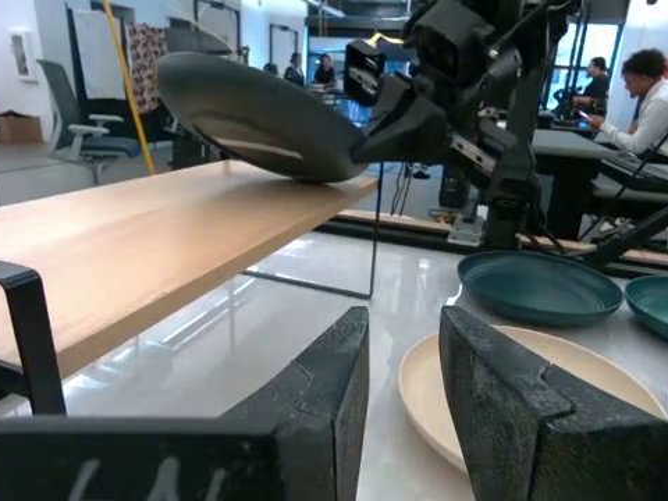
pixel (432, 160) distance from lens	38.6 centimeters
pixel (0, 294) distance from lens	20.5 centimeters
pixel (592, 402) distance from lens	5.9 centimeters
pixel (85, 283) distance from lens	22.0 centimeters
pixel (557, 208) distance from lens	99.6 centimeters
